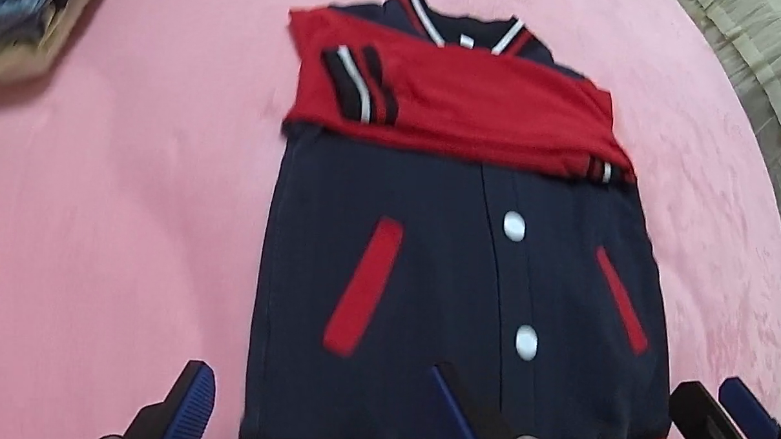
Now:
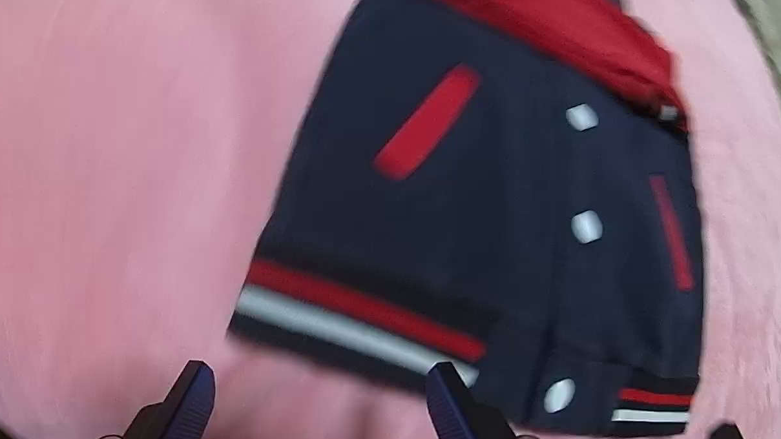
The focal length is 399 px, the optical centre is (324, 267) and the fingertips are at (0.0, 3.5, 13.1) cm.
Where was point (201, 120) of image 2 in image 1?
[167, 330]
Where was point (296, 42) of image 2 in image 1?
[234, 232]
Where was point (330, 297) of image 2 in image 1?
out of view
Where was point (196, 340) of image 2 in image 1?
out of view
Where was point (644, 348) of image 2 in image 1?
[601, 426]
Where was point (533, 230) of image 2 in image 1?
[473, 364]
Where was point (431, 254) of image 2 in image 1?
[379, 415]
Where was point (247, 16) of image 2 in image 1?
[184, 210]
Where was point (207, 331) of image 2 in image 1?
out of view
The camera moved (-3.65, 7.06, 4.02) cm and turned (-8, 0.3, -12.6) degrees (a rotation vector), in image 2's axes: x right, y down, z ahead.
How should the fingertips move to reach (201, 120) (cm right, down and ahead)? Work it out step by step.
Same point in image 1: (167, 330)
Lens distortion: too large to triangulate
Depth: about 21.8 cm
Right of the camera: about -7.3 cm
Down from the camera: about -8.7 cm
From the fingertips = (right, down, depth) - fingertips = (-7.3, -8.7, 21.8) - (0.0, 3.5, 13.1) = (-7.3, -12.2, 8.7) cm
If I closed now, would that point be between the fingertips? no
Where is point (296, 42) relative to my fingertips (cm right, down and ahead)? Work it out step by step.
Same point in image 1: (234, 232)
Lens distortion: too large to triangulate
Depth: about 23.2 cm
Right of the camera: about -1.8 cm
Down from the camera: about -14.8 cm
From the fingertips = (right, down, depth) - fingertips = (-1.8, -14.8, 23.2) - (0.0, 3.5, 13.1) = (-1.8, -18.3, 10.1) cm
If I closed now, would that point be between the fingertips? no
